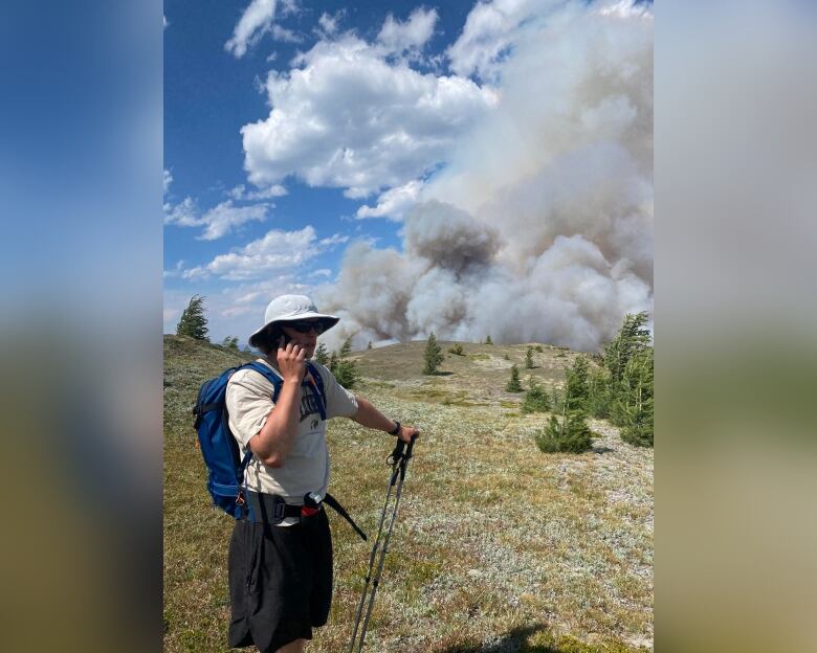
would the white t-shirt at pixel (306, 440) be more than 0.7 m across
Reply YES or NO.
NO
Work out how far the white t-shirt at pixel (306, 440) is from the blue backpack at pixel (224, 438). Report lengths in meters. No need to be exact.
0.3
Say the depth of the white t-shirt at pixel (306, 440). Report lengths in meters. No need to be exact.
2.2
